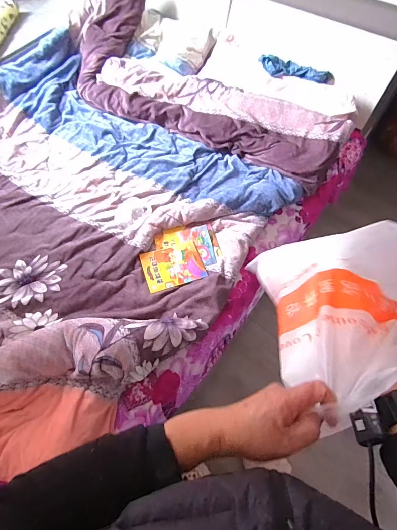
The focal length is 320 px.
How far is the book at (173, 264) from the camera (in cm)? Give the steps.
Endpoints: (144, 275), (201, 257)
Real size ≈ 19.6 cm
Size in the image = √((201 − 144)² + (275 − 257)²) = 60 px
Distance = focal length × real size ÷ size in the image = 320 × 19.6 ÷ 60 = 104.5 cm
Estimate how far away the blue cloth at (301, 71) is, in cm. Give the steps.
Endpoints: (258, 59), (334, 82)
Real size ≈ 33.8 cm
Size in the image = √((334 − 258)² + (82 − 59)²) = 79 px
Distance = focal length × real size ÷ size in the image = 320 × 33.8 ÷ 79 = 136.9 cm
